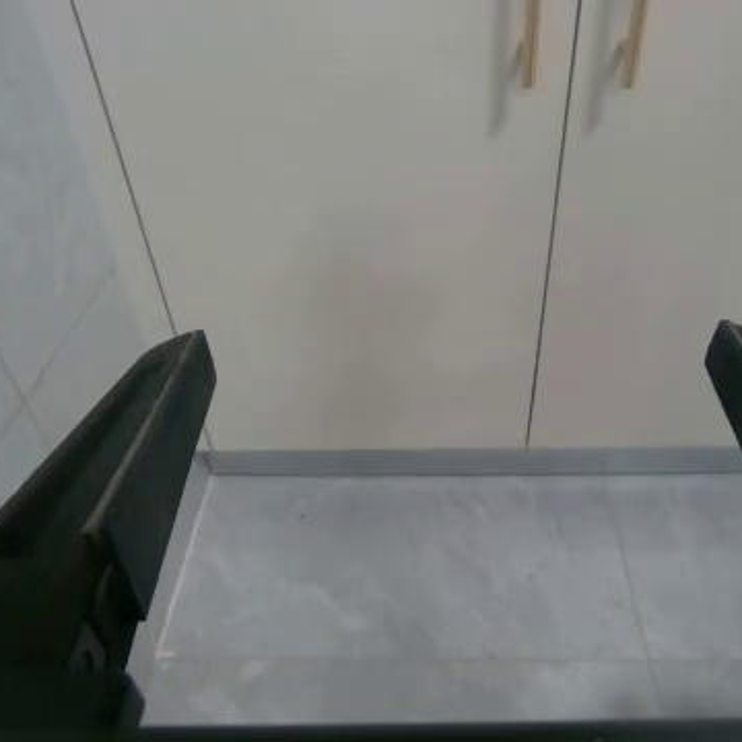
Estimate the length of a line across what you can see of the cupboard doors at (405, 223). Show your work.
Real size ≈ 36.5 cm
Edges: (147, 223), (549, 223)
Size in the image = 549 - 147 = 402 px
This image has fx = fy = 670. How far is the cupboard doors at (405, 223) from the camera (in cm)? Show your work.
Depth = focal length × real size / size in the image = 670 × 36.5 / 402 = 60.8 cm
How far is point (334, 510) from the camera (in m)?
0.884
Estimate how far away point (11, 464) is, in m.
0.509
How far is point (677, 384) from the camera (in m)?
0.744
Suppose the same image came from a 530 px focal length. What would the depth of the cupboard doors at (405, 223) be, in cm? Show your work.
Depth = focal length × real size / size in the image = 530 × 36.5 / 402 = 48.1 cm
